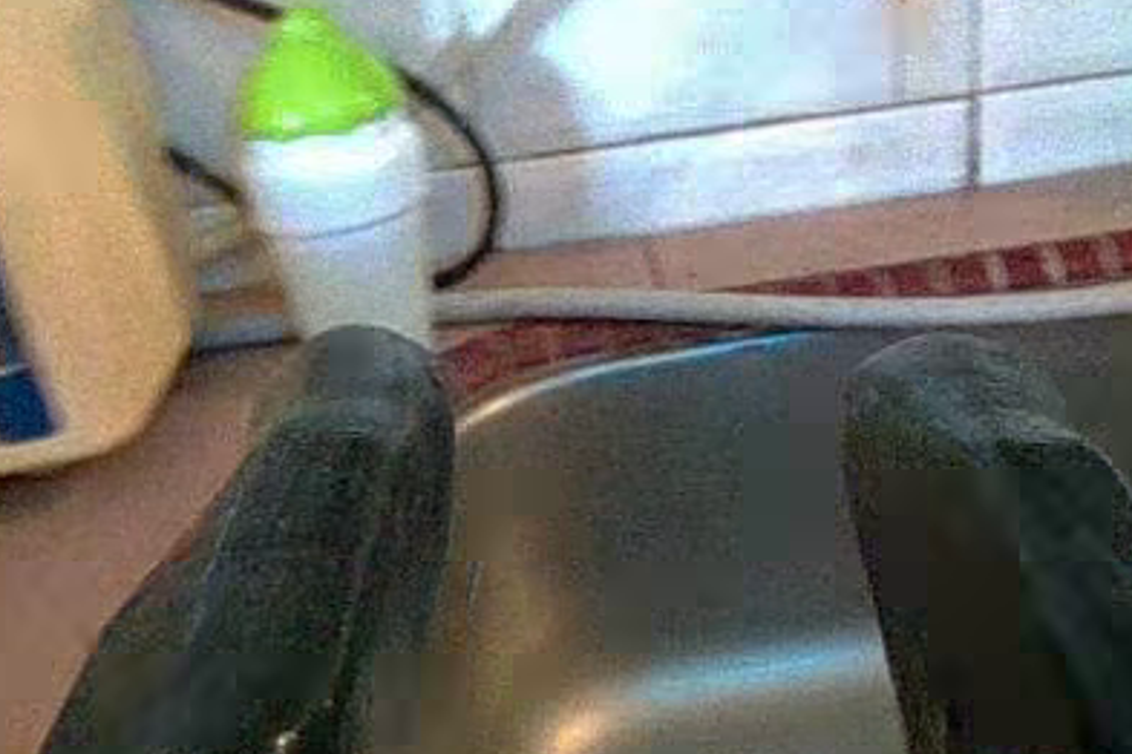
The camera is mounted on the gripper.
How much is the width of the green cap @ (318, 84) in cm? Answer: 4.0 cm
